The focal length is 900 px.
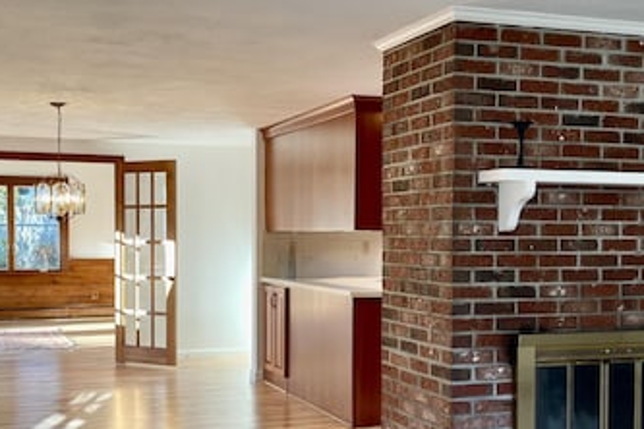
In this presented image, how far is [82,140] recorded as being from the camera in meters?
8.87

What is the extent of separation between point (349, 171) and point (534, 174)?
106 inches

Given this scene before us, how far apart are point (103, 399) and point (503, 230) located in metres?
4.27

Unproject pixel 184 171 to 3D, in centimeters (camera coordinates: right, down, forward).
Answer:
(-141, -44, 924)

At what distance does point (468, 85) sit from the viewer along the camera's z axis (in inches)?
151

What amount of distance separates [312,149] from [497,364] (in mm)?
3343

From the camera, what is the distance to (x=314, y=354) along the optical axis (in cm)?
671

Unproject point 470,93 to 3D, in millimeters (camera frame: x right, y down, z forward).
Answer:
(634, -512, 3842)

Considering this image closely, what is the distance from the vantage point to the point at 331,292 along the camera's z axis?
21.0 ft

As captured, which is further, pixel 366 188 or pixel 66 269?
pixel 66 269

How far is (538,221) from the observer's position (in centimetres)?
394

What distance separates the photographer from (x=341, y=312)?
6244mm

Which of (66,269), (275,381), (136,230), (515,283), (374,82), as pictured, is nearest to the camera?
(515,283)

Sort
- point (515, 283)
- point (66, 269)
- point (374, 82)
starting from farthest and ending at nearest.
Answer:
point (66, 269)
point (374, 82)
point (515, 283)

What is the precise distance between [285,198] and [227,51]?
293 cm

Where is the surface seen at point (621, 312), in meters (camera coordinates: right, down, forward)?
(1.37, 0.45, 4.07)

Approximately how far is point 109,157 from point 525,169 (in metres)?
5.91

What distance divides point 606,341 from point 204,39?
7.66 ft

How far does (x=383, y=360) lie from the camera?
436 centimetres

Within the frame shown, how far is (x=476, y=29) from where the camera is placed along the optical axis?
3.84 meters

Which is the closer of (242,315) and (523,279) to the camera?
(523,279)

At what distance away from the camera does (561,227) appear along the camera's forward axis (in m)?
3.98

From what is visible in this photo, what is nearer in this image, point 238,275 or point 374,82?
point 374,82
